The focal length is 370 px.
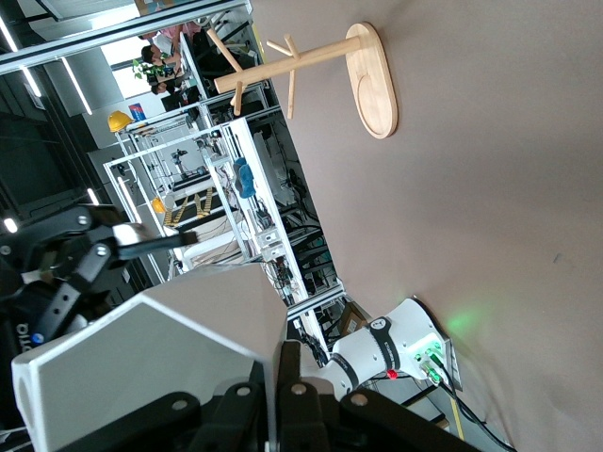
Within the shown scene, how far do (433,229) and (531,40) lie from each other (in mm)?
406

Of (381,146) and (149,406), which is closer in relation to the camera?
(149,406)

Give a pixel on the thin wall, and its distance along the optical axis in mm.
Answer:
(270, 400), 125 mm

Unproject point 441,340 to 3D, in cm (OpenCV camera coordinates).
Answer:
(32.9, 27.1, 86.9)

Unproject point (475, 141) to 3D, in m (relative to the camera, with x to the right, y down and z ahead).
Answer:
(0.255, -0.128, 0.539)

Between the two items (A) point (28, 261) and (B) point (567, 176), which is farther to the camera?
(B) point (567, 176)

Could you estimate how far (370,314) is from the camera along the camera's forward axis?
4.623 feet

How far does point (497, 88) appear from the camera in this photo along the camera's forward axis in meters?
0.465

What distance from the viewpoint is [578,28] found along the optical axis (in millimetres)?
352

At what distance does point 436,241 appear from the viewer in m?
0.752

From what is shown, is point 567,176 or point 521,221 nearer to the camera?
point 567,176

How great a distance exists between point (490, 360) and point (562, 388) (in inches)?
6.75

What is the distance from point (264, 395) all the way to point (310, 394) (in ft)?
0.057

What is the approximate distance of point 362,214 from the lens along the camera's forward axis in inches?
42.70

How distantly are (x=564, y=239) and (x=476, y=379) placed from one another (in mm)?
494

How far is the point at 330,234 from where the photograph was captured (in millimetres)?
1528

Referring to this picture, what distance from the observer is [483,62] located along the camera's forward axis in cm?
46.9

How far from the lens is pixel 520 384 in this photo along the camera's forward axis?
0.670 meters
